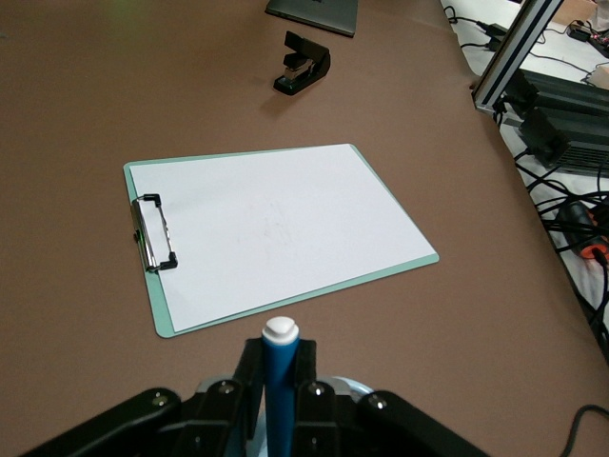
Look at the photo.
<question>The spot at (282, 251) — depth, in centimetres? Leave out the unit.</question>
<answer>37.9</answer>
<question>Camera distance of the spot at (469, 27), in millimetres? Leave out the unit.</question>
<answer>1152</answer>
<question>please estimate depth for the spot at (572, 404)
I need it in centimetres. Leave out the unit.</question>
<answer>33.9</answer>
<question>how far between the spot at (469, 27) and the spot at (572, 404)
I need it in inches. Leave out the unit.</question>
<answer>46.2</answer>
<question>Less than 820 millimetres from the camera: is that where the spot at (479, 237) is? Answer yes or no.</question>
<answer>Yes</answer>
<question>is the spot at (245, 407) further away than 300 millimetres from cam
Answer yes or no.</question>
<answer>No</answer>
